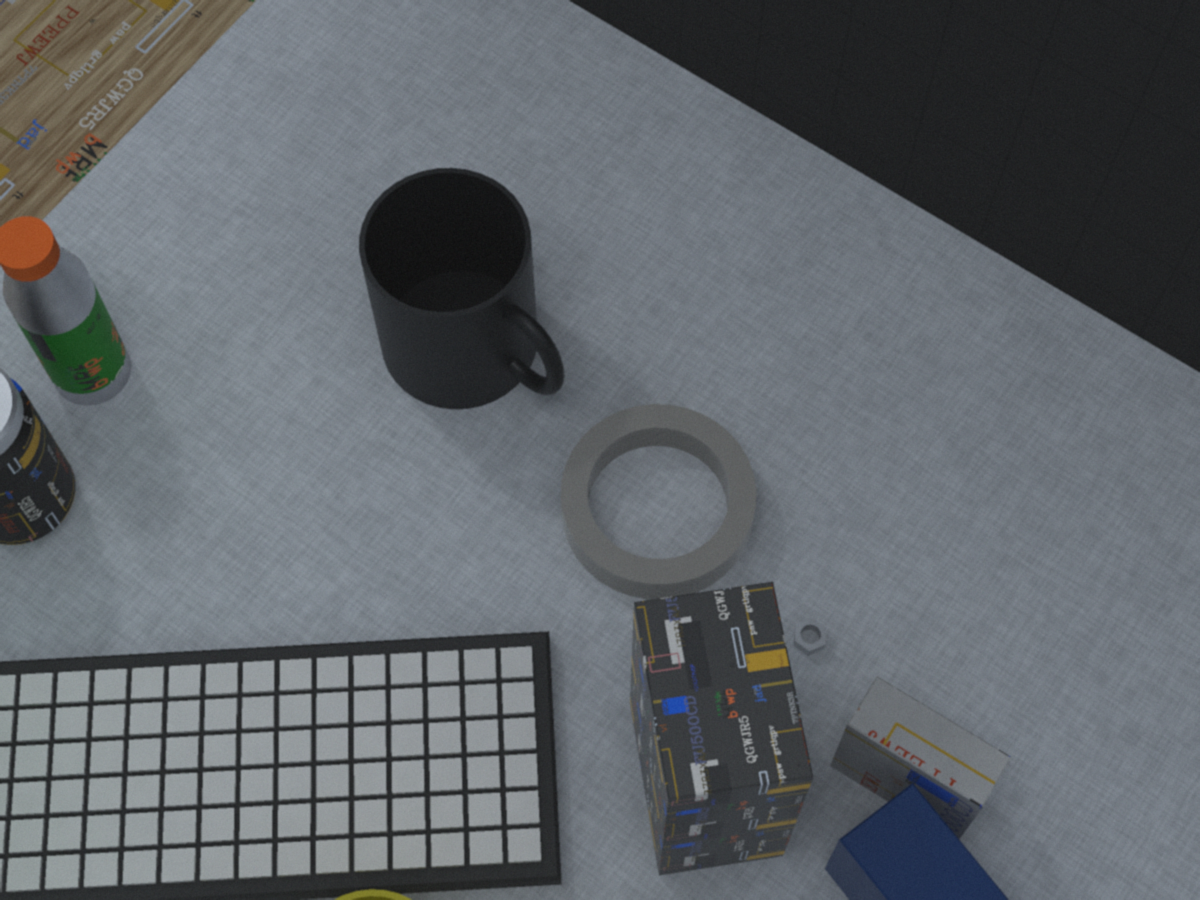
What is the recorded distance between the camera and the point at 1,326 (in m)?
1.093

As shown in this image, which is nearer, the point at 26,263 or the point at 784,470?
the point at 26,263

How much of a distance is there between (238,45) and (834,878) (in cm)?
61.0

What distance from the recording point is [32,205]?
2225mm

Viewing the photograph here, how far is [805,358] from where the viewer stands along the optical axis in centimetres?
108.4

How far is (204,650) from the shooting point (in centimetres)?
100.1

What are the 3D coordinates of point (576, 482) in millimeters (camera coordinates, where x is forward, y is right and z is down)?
(1027, -13, 17)

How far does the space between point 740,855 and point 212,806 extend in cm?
26.5

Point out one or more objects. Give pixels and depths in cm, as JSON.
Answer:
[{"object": "mug", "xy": [450, 268], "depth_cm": 109.9}]

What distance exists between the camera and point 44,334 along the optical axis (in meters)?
0.995

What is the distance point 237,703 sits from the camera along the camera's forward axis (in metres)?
0.987

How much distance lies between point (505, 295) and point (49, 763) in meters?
0.331

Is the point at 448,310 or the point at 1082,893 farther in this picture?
the point at 448,310

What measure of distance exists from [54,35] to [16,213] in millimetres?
250

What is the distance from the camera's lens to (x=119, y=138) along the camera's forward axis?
7.422ft

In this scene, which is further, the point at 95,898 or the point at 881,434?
the point at 881,434

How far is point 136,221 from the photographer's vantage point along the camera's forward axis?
1122mm

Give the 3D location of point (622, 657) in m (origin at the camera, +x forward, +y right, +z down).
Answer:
(1.011, 0.012, 0.109)
